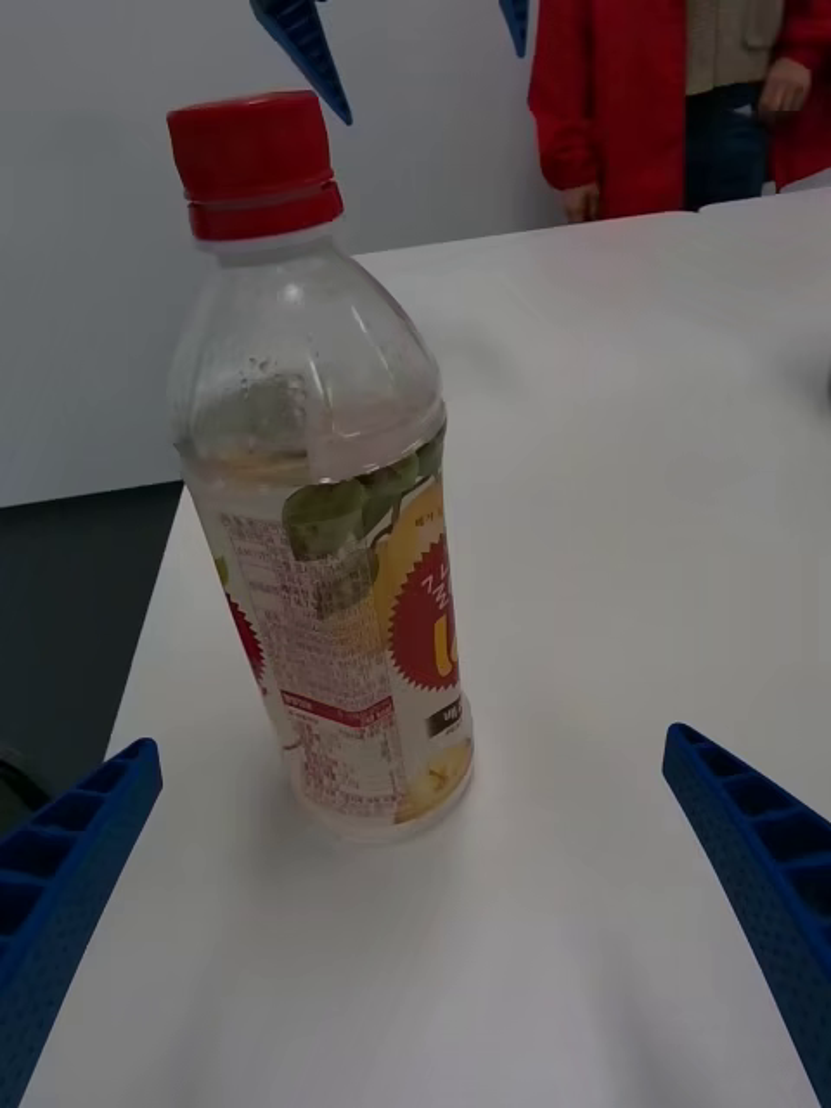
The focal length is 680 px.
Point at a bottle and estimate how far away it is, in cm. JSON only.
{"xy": [310, 437], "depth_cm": 13.8}
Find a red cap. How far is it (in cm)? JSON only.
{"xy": [272, 163], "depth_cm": 12.2}
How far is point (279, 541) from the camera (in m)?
0.150
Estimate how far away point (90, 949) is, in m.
0.197
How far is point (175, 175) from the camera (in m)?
1.440
